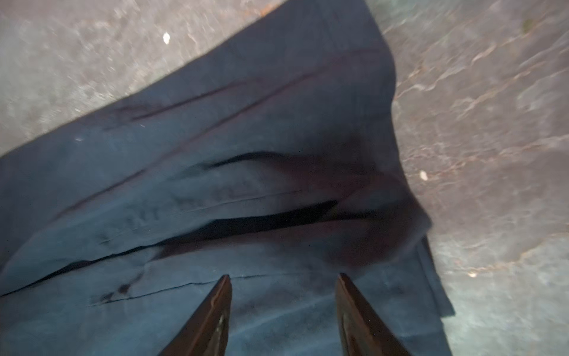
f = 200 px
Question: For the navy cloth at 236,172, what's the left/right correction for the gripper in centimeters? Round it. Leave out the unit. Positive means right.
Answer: -3

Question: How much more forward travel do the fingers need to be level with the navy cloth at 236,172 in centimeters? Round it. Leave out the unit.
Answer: 7

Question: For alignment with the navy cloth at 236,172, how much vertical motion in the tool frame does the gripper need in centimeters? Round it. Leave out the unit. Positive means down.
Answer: -2

